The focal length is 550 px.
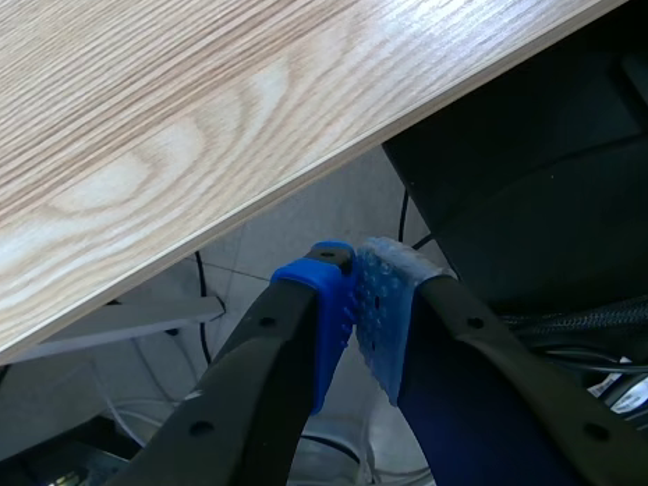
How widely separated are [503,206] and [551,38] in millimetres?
219

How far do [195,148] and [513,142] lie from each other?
25.8cm

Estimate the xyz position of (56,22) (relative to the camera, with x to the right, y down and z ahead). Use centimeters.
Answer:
(-9.2, -7.5, 18.3)

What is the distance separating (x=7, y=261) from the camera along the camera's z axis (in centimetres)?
18.4

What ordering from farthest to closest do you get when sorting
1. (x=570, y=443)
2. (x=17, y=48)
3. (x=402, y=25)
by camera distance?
(x=17, y=48), (x=402, y=25), (x=570, y=443)

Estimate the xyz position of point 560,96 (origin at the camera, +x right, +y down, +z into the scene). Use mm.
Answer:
(156, -97, 362)

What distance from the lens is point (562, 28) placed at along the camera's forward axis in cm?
15.9

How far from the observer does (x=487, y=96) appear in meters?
0.366

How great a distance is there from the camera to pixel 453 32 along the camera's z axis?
16.1 centimetres

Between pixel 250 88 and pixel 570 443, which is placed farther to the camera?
pixel 250 88

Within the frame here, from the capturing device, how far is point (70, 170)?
7.13 inches

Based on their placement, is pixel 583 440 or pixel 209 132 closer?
pixel 583 440

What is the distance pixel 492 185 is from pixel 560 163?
46 millimetres

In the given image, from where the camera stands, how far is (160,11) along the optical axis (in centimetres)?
17.7

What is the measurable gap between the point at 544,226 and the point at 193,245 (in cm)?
26.9

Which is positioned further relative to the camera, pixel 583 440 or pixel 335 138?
pixel 335 138

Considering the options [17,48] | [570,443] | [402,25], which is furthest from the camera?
[17,48]

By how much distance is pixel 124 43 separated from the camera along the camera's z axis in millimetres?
179

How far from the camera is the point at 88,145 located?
0.180 m

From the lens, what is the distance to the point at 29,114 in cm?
18.4

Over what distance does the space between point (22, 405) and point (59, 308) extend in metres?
0.945

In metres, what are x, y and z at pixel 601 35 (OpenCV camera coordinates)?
(0.180, -0.135, 0.357)

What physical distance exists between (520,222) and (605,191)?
57 millimetres
